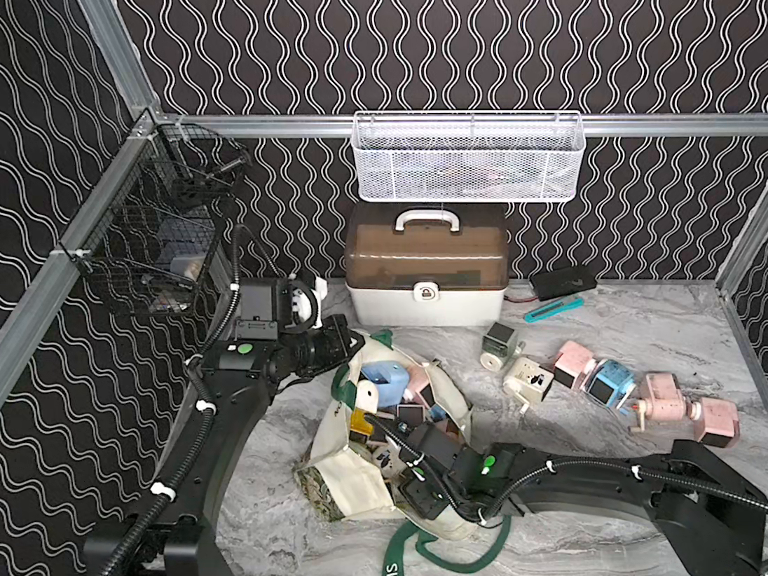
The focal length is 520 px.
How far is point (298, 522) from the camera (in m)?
0.881
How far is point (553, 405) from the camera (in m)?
1.015
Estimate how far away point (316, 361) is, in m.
0.713
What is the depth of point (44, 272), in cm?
69.4
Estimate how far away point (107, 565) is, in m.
0.390
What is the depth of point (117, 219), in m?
0.796
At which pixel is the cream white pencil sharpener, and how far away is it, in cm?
(525, 380), 100.3 cm
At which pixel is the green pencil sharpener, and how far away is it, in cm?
(499, 342), 101.5 cm
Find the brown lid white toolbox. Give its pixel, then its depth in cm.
(422, 264), 109.2 cm
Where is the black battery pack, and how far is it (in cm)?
(556, 284), 120.1 cm
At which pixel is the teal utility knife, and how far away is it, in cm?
(547, 310), 116.6 cm
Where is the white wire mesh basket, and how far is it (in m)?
(534, 153), 0.611 m
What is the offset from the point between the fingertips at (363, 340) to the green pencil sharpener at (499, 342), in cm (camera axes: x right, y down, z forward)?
23.3, 0.4, 18.8
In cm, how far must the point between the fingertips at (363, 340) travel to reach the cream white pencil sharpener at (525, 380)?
34.2
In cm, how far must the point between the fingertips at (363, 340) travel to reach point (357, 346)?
2.8
